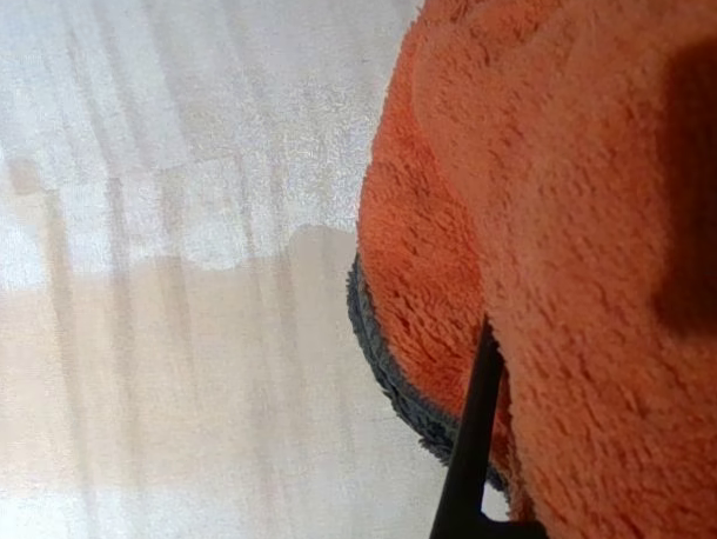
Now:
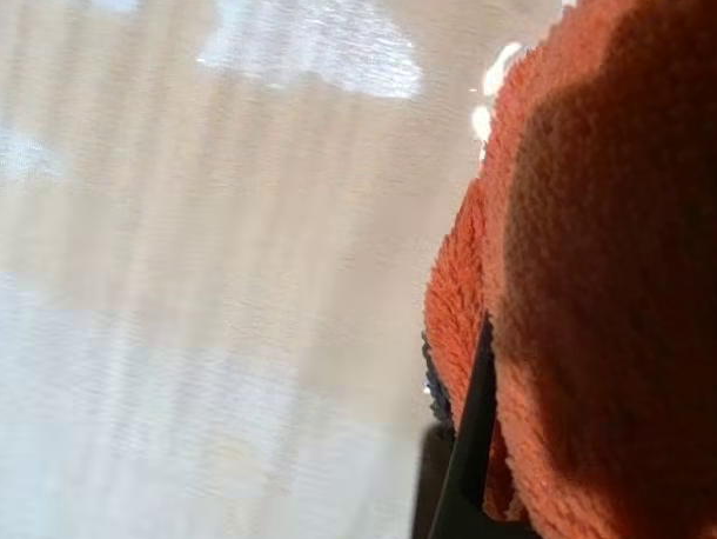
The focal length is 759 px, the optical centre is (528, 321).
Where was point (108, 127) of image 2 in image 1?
out of view
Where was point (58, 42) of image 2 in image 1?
out of view
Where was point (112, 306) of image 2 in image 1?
out of view
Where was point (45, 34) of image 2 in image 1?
out of view
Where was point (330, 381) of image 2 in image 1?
out of view
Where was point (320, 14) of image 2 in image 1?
out of view
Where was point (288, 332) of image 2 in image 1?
out of view
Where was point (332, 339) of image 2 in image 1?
out of view
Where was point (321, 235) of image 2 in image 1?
out of view
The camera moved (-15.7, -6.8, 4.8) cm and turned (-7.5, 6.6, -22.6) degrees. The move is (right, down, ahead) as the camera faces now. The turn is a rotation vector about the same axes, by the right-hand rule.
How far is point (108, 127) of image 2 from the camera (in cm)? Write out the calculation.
In image 1: out of view, so can't triangulate
Estimated depth ≈ 14.2 cm
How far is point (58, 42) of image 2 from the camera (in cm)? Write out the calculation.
In image 1: out of view, so can't triangulate
Estimated depth ≈ 14.0 cm
